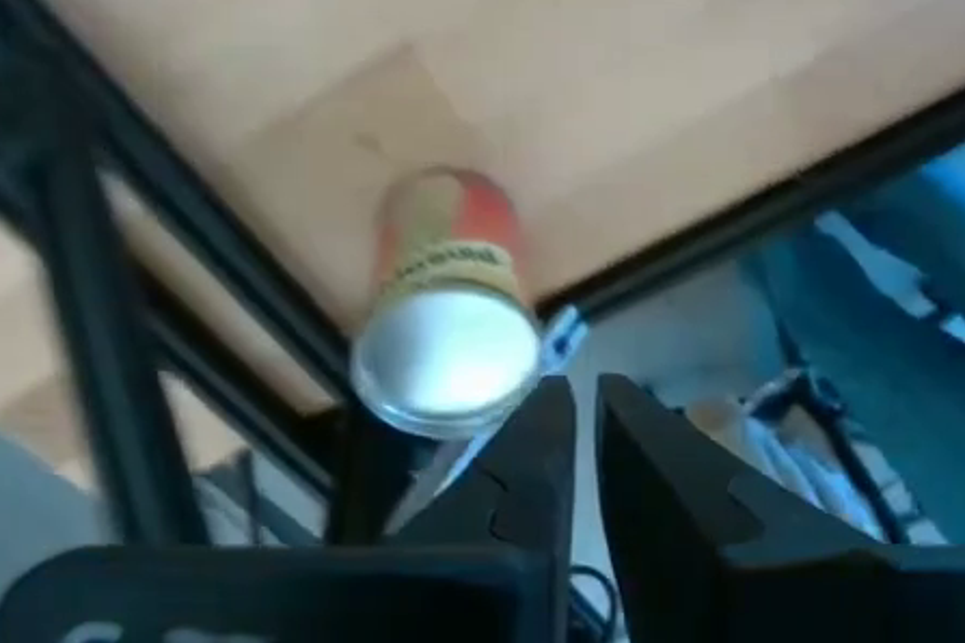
| lateral correction for the pale-labelled can at [447, 341] | Left. |
| forward TCP travel left to the pale-labelled can at [447, 341] | 5 inches. |
